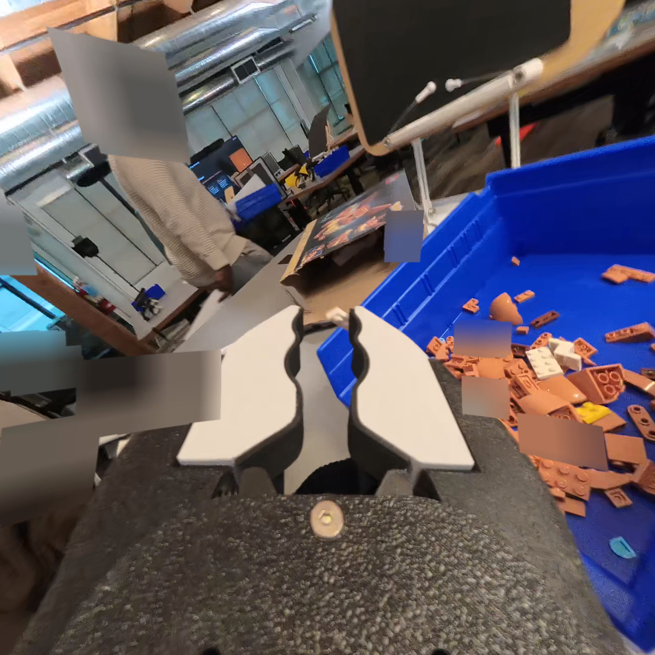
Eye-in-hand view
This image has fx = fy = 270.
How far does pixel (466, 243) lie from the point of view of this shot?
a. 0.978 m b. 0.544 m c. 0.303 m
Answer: c. 0.303 m
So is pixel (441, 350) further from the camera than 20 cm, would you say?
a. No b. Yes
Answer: b. Yes
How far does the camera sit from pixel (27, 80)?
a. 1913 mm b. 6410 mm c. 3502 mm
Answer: c. 3502 mm
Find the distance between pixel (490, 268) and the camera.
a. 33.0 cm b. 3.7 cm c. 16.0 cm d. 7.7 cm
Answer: a. 33.0 cm
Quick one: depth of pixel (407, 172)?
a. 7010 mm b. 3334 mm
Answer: b. 3334 mm
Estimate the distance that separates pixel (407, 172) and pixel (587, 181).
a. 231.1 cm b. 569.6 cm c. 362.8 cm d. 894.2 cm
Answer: c. 362.8 cm
